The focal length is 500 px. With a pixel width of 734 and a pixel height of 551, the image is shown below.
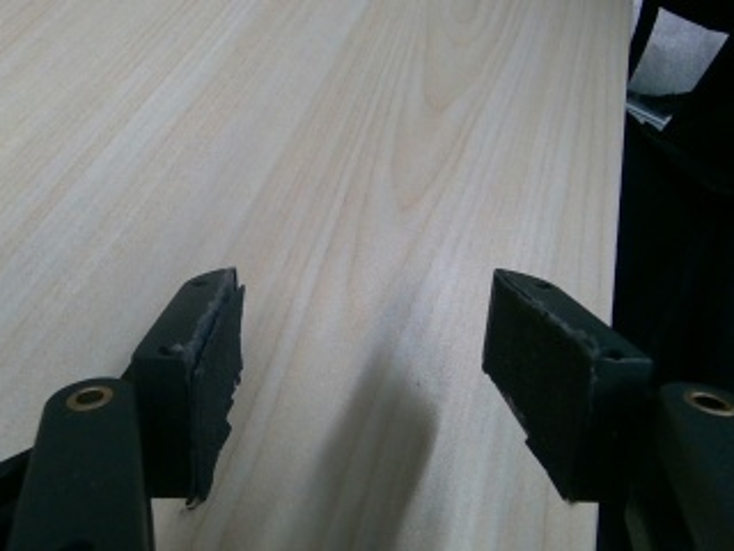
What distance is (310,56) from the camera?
163 mm

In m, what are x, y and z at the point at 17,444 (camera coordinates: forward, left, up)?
(0.093, 0.070, -0.034)

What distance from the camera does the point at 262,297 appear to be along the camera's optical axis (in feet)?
0.402

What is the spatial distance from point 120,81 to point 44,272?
0.203 ft

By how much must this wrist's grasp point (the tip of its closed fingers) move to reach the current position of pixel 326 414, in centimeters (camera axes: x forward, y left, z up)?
(0.1, 0.8, -2.5)

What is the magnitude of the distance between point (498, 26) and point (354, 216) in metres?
0.114

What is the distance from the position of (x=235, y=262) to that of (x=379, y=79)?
0.278 ft

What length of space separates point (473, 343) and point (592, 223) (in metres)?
0.065

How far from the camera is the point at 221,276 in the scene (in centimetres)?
8.8

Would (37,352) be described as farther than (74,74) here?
No

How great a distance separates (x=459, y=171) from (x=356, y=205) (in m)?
0.039

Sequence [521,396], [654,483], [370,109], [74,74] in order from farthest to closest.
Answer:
[370,109] → [74,74] → [521,396] → [654,483]

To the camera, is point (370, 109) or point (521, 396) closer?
point (521, 396)

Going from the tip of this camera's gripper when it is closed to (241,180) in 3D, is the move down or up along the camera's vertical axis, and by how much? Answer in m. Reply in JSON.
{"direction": "up", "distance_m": 0.034}

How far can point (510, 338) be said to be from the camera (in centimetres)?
9.2

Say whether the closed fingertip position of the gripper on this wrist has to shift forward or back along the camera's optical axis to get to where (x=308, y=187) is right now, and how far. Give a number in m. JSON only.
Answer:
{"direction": "forward", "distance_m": 0.027}

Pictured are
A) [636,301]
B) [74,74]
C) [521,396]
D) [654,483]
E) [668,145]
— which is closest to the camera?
[654,483]

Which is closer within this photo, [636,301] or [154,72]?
[154,72]

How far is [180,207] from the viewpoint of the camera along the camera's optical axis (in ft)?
0.414

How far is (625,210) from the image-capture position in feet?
0.914

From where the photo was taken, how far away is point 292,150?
144mm

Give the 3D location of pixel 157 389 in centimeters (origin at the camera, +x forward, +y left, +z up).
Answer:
(6.5, 2.8, -1.5)

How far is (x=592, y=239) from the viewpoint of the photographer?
164 millimetres

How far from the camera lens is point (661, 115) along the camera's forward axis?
1269 mm

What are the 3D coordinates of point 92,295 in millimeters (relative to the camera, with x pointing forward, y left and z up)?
(110, 64, -5)

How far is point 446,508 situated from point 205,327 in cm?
7.5

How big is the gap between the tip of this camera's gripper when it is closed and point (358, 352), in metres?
0.016
